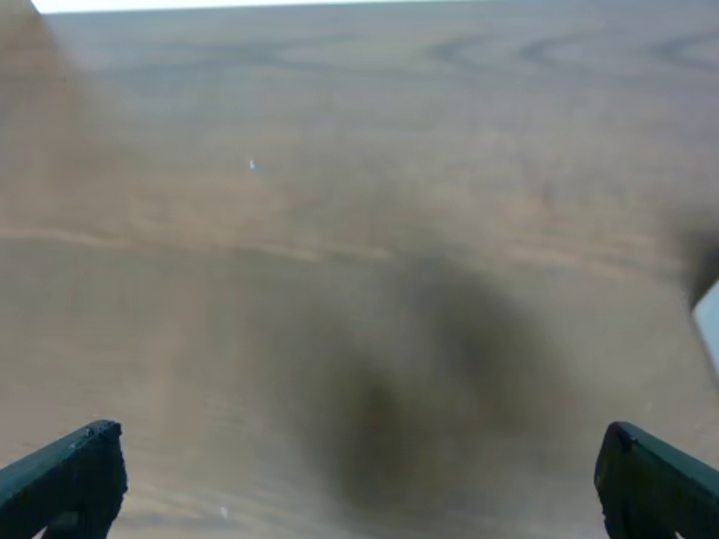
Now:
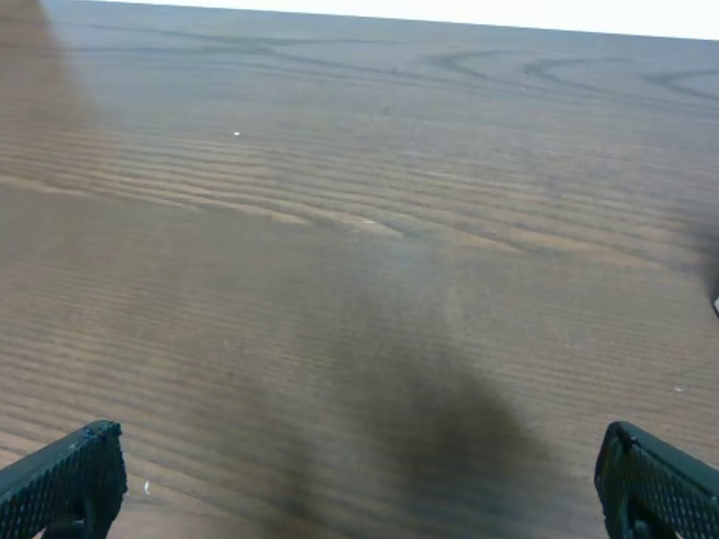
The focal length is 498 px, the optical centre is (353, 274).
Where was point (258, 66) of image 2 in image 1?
[262, 80]
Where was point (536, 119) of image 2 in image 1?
[534, 118]
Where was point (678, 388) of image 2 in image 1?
[654, 398]
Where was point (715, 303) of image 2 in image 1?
[694, 310]
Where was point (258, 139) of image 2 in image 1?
[272, 168]
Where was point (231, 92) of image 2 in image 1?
[240, 114]
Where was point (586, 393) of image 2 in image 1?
[575, 408]
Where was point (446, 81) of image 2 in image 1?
[445, 79]
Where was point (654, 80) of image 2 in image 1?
[654, 55]
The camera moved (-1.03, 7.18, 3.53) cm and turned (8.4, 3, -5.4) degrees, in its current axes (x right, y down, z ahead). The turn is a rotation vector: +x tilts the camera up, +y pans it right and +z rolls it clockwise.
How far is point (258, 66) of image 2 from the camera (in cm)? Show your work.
In image 1: (262, 80)
Lens distortion: small
Without the rotation = (262, 80) rotated by (-8.4, -3, 5.4) degrees = (254, 150)
Parallax in y = 150 - 66 = 84 px
Pixels from centre = 150 - 274 = -124 px
Depth = (focal length × move down - pixels from centre × move ahead) / parallax = (498 × 7.18 - (-124) × 3.53) / 84 = (3575.64 - (-437.72)) / 84 = 4013.36 / 84 = 47.8 cm
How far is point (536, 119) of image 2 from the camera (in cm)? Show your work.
In image 1: (534, 118)
Lens distortion: small
Without the rotation = (534, 118) rotated by (-8.4, -3, 5.4) degrees = (510, 213)
Parallax in y = 213 - 119 = 94 px
Pixels from centre = 213 - 274 = -61 px
Depth = (focal length × move down - pixels from centre × move ahead) / parallax = (498 × 7.18 - (-61) × 3.53) / 94 = (3575.64 - (-215.33)) / 94 = 3790.97 / 94 = 40.3 cm
